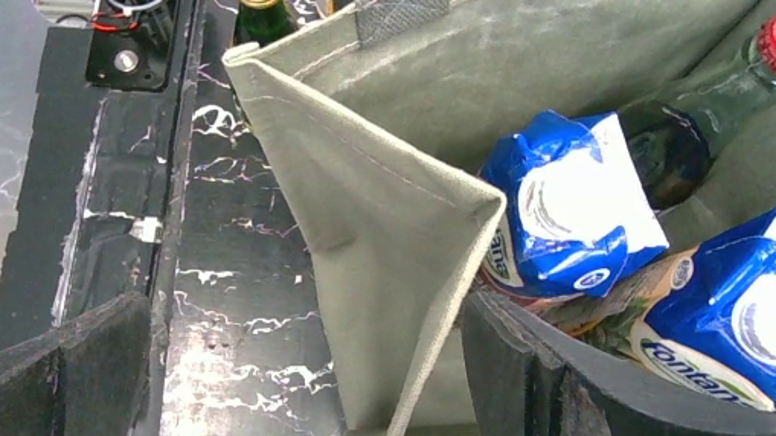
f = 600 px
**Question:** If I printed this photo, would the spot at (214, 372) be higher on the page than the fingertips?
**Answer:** No

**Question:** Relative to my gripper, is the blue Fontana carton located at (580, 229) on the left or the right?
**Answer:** Right

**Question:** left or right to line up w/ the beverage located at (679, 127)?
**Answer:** Right

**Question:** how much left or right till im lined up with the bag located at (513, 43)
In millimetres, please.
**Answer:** 88 millimetres to the right

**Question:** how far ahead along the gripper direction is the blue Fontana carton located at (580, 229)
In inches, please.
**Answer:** 2.7 inches

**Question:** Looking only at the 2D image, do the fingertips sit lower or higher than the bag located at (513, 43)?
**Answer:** Lower

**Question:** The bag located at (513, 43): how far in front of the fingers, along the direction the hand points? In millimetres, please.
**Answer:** 153 millimetres

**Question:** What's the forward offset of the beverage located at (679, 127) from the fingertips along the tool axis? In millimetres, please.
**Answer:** 127 millimetres

